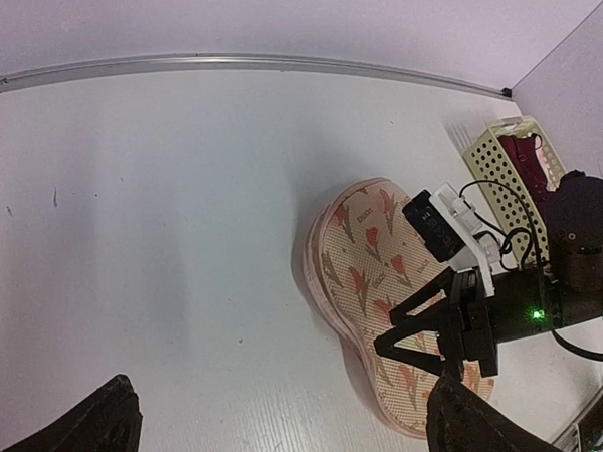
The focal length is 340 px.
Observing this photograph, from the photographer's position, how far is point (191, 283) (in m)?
0.333

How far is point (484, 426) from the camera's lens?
65 millimetres

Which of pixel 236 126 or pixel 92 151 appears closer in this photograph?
pixel 92 151

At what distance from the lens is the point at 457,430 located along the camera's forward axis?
0.254ft

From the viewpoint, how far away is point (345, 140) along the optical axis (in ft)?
1.547

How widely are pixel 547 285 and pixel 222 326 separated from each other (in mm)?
291

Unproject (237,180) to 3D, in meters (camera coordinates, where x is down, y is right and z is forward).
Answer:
(-0.053, -0.074, 0.395)

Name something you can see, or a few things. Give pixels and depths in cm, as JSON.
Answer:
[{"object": "dark maroon bra", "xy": [527, 155], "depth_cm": 54.3}, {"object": "pale green basket", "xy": [488, 165], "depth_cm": 50.8}]

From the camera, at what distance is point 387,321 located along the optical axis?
349 millimetres

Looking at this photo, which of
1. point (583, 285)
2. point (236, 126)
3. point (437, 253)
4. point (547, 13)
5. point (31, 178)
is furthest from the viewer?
point (547, 13)

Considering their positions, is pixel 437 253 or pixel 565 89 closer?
pixel 437 253

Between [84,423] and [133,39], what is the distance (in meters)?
0.501

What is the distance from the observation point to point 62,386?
0.250 metres

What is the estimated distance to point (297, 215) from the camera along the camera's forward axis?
40.2 centimetres

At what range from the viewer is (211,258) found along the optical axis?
35.0 centimetres

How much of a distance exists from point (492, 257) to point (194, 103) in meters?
0.388

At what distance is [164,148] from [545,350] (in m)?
0.656

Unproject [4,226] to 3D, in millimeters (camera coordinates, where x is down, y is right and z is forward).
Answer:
(1, -329, 282)
